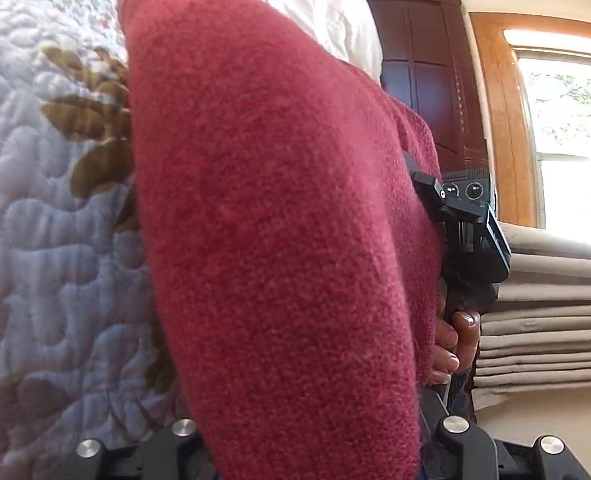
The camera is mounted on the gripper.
farther one between point (271,418) and point (586,354): point (586,354)
point (251,286) depth from viewpoint (millimetres): 65
camera distance difference point (583,346) vs point (287,376) (millimetres): 678
depth of point (525,277) (millimetres): 860
point (574,335) range from camera (millimetres): 746
